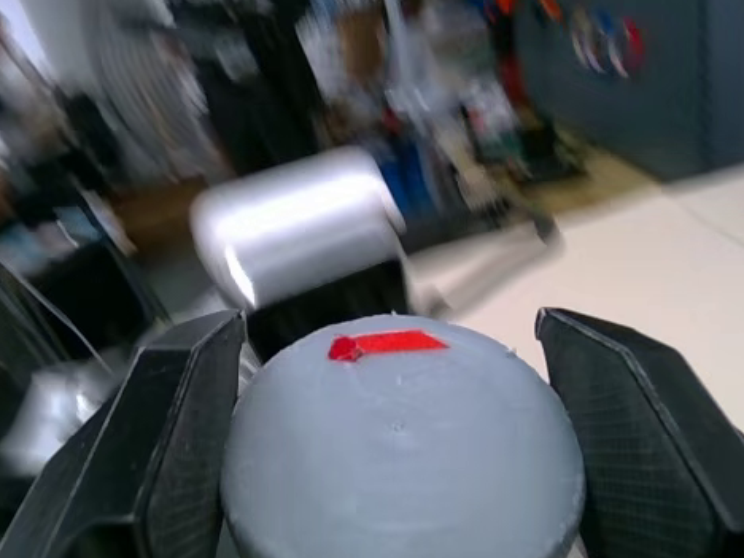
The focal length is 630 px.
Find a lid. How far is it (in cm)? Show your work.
Position in the image: (406, 461)
Endpoints: (228, 445), (576, 524)
Apparent span = √((576 - 228)² + (524 - 445)²) = 357 px
Actual span ≈ 4.3 cm
Distance = focal length · actual span / apparent span = 630 · 4.3 / 357 = 7.6 cm
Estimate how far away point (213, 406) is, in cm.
7.9
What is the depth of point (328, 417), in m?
0.082
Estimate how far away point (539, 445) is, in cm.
7.7
